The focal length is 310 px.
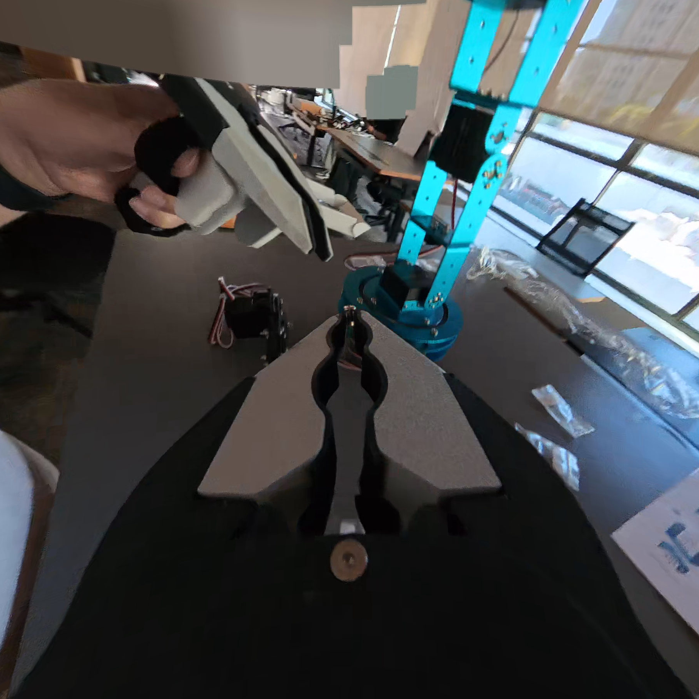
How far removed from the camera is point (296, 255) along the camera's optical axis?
1.535 ft

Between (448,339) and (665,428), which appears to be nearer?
(448,339)

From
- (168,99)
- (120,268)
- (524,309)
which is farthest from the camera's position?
(524,309)

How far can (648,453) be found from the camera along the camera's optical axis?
13.11 inches

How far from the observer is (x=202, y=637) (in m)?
0.044

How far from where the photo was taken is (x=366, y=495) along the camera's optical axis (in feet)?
0.757

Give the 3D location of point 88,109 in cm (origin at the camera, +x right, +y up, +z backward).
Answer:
(-13.8, 12.8, -16.6)

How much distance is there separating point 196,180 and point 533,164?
179.50 inches

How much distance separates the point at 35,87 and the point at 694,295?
384.3 centimetres

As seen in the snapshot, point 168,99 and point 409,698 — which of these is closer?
point 409,698

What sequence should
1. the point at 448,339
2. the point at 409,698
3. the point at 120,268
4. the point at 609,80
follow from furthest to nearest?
the point at 609,80, the point at 120,268, the point at 448,339, the point at 409,698

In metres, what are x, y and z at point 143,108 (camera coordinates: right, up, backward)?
(-0.112, 0.132, -0.169)

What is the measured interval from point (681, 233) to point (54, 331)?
4375mm

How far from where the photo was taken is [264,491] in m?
0.065

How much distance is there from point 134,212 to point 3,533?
197 mm

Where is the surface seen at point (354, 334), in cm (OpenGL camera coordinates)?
(0.3, 0.6, -12.8)

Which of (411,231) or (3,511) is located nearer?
(3,511)

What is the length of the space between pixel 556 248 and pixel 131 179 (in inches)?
109.91

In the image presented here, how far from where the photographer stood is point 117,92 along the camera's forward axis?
0.169 m

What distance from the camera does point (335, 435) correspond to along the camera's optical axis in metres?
0.262

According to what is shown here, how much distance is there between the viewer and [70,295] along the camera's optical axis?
5.416 feet

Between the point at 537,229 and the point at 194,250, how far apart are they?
13.962 feet

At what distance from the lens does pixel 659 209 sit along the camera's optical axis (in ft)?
8.651
